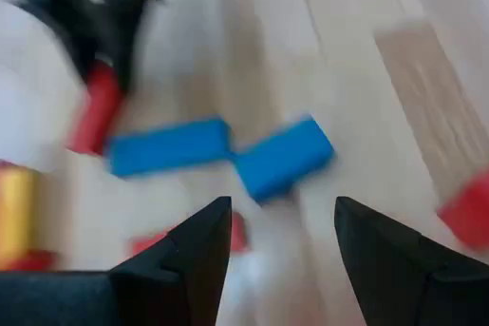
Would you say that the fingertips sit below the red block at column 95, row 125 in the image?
yes

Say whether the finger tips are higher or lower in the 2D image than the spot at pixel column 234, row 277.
higher

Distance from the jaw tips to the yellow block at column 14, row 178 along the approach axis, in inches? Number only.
4.9

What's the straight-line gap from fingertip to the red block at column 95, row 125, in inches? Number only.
7.2

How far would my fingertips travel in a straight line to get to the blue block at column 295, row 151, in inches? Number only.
3.5

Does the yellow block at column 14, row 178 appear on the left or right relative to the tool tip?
left

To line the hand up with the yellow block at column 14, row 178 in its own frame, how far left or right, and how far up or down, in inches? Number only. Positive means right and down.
[-8.0, 1.7]

